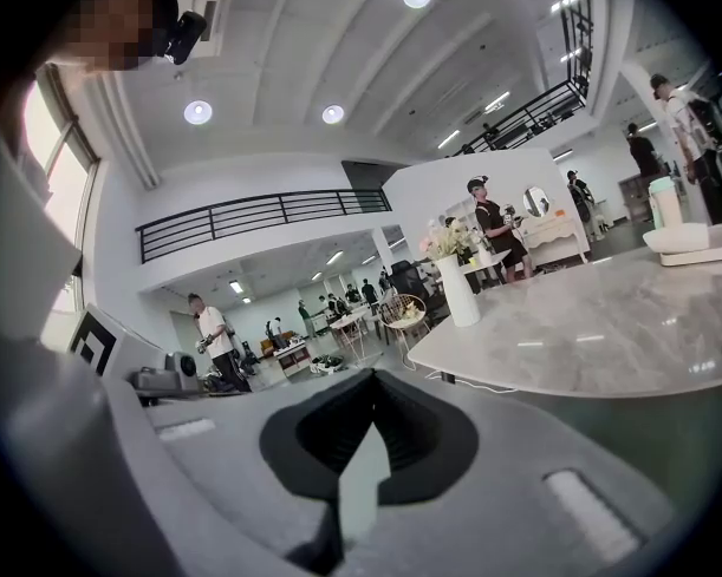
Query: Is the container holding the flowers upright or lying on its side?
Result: The container holding the flowers is upright.
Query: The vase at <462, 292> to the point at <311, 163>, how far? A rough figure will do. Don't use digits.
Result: Eighteen feet
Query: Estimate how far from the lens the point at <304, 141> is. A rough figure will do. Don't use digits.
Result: Fourteen feet
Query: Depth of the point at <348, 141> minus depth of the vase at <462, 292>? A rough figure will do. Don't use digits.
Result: Fourteen feet
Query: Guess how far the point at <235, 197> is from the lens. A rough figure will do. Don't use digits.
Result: Eleven feet
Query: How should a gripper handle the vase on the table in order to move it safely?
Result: It should grasp the body of the vase gently and keep it level so that the flowers do not spill out.
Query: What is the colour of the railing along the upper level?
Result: The railing along the upper level is black.
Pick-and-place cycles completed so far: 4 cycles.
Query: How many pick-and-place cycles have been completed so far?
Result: A total of 4 cycles have been completed so far.
